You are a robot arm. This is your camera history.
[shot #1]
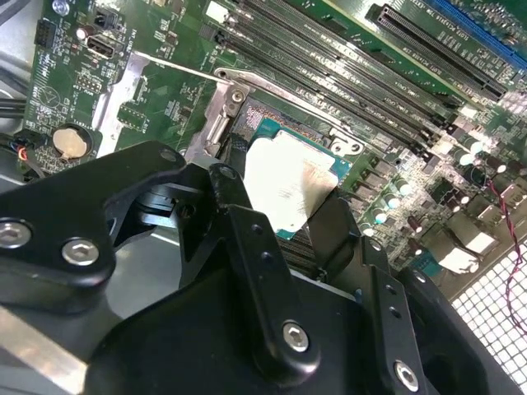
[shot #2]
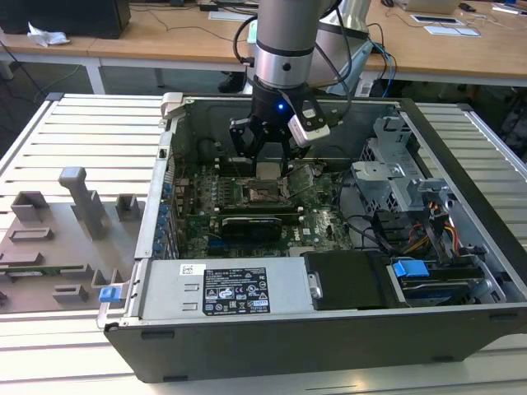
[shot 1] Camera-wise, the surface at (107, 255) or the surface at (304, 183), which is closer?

Of the surface at (107, 255) and the surface at (304, 183), the camera is closer to the surface at (107, 255).

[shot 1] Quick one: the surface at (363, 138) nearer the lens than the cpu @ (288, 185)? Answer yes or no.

No

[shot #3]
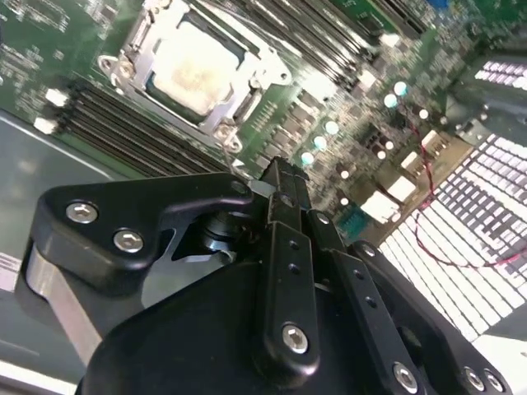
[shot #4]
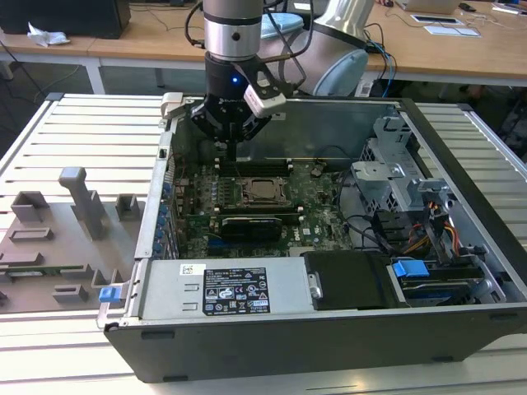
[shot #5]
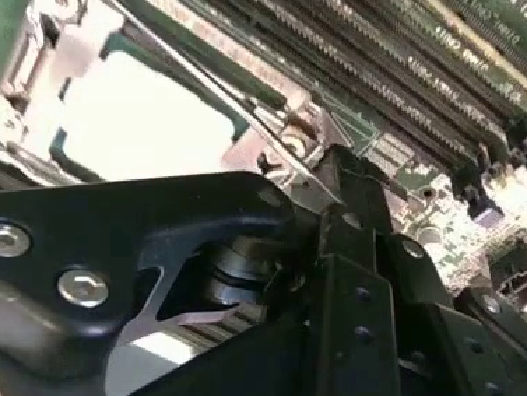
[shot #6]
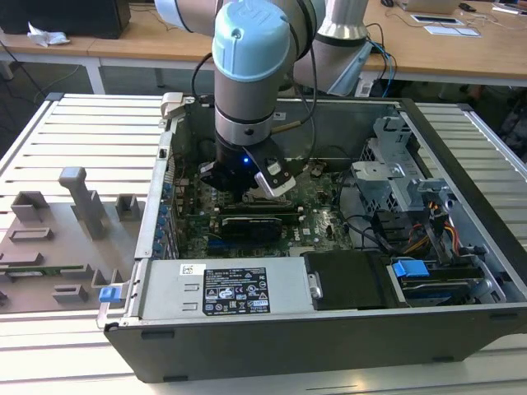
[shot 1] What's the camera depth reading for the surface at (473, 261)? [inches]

The distance between the lens and the surface at (473, 261) is 8.8 inches.

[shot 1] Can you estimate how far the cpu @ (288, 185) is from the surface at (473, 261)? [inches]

A straight line from the surface at (473, 261) to the cpu @ (288, 185) would be 6.4 inches long.

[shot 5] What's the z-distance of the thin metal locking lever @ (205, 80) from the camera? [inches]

The camera is separated from the thin metal locking lever @ (205, 80) by 5.9 inches.

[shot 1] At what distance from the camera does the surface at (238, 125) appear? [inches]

Looking through the camera, the surface at (238, 125) is about 7.7 inches away.

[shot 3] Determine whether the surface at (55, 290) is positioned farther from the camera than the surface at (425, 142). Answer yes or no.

No

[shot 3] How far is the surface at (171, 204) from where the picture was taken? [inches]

The distance from the camera to the surface at (171, 204) is 3.4 inches.

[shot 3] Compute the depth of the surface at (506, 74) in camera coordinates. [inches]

In camera coordinates, the surface at (506, 74) has a depth of 7.1 inches.

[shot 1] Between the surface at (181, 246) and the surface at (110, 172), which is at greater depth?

Of the two, the surface at (181, 246) and the surface at (110, 172), the farther is the surface at (181, 246).

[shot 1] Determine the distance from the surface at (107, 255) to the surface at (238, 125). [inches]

Between the surface at (107, 255) and the surface at (238, 125), the distance is 5.7 inches.

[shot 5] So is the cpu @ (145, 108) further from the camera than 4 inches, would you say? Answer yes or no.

Yes

